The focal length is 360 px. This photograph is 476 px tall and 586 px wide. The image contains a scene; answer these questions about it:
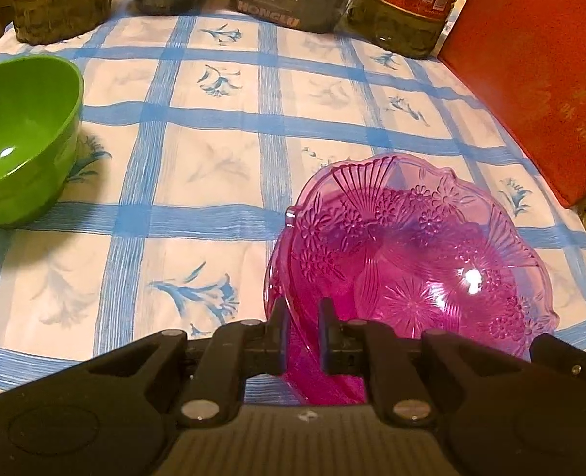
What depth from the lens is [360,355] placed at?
0.095 m

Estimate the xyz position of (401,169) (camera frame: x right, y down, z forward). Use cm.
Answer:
(7.0, -4.4, 22.5)

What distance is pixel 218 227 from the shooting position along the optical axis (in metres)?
0.259

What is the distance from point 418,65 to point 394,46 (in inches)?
1.87

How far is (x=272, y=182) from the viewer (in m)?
0.292

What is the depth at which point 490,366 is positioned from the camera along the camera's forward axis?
0.077 metres

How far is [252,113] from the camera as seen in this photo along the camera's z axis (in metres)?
0.334

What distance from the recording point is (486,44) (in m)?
0.421

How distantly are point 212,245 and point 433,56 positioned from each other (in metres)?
0.496

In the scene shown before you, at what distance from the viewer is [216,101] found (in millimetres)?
333

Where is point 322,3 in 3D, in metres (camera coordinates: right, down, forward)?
(0.037, -0.315, 0.413)

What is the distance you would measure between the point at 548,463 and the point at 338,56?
18.91 inches

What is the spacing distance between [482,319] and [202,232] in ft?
0.664

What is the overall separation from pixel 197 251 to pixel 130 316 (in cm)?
6.5

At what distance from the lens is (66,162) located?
21.3cm

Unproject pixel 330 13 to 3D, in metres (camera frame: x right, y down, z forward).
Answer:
(0.050, -0.311, 0.430)

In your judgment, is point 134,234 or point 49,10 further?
point 49,10

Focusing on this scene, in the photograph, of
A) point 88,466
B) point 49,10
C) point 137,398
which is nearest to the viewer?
point 88,466

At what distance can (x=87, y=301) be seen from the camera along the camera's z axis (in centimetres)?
20.8

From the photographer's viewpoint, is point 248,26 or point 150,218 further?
point 248,26

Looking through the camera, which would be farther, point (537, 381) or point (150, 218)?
point (150, 218)

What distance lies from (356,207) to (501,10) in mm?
420

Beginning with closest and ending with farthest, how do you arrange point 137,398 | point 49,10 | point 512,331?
point 137,398
point 512,331
point 49,10
